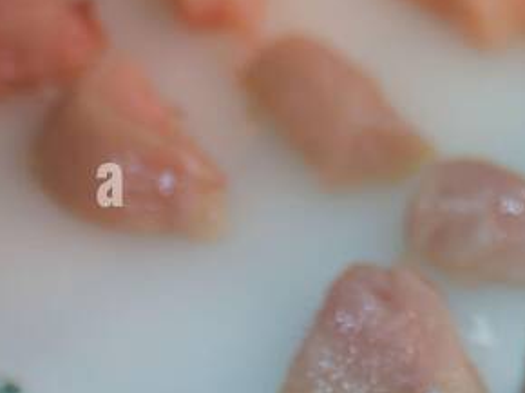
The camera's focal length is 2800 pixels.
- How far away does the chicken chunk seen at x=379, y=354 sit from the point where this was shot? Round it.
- about 53 centimetres
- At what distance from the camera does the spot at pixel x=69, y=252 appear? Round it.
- about 55 centimetres
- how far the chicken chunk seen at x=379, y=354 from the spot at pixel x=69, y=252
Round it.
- about 7 centimetres
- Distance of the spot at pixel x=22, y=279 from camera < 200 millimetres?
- no
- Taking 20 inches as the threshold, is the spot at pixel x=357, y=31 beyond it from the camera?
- yes
